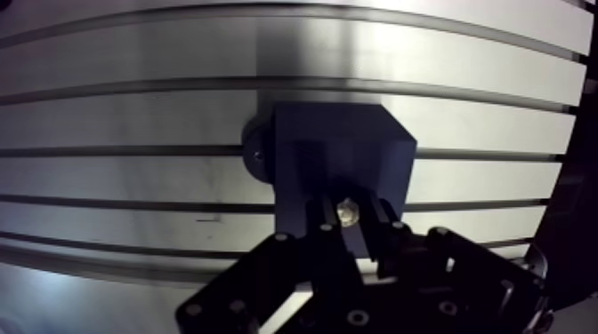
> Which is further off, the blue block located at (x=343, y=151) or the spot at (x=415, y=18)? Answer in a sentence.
Out of the blue block located at (x=343, y=151) and the spot at (x=415, y=18), the one further from the camera is the spot at (x=415, y=18).
